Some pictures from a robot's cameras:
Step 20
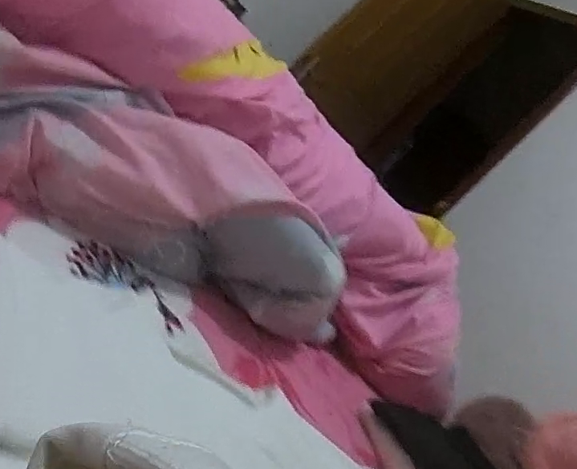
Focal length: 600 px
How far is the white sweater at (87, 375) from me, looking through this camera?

The white sweater at (87, 375) sits 36.4 cm from the camera.

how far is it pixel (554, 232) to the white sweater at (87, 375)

The segment joining pixel (554, 232) and the white sweater at (87, 375) has a length of 186.2 cm.

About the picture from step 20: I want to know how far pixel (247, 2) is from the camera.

The distance from the camera to pixel (247, 2) comes out to 250.9 cm.

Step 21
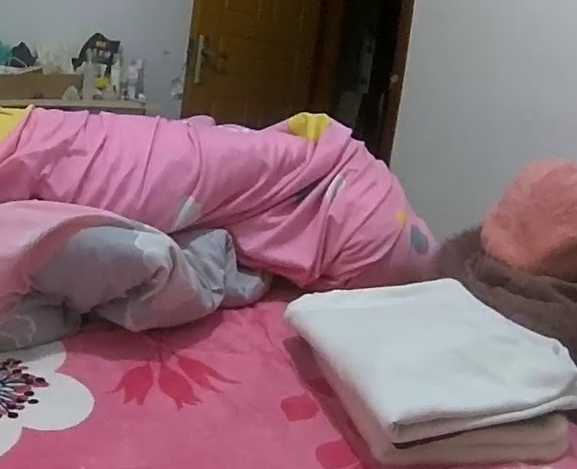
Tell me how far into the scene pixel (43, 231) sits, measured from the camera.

The range from the camera to pixel (43, 231) is 58.5 cm.

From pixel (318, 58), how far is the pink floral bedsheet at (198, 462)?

The distance separating pixel (318, 58) and the pink floral bedsheet at (198, 462) is roughly 264.6 cm.

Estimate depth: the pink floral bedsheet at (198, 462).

The range from the camera to the pink floral bedsheet at (198, 462) is 49.0 cm.

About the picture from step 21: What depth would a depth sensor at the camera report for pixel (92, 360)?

Pixel (92, 360) sits 63.0 cm from the camera.

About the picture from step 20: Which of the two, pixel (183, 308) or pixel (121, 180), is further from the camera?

Between pixel (183, 308) and pixel (121, 180), the object deeper in the scene is pixel (183, 308).

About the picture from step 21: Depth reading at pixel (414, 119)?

The distance between the lens and pixel (414, 119) is 211.8 cm.

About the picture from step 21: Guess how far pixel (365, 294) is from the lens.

The distance between the lens and pixel (365, 294) is 71.5 cm.

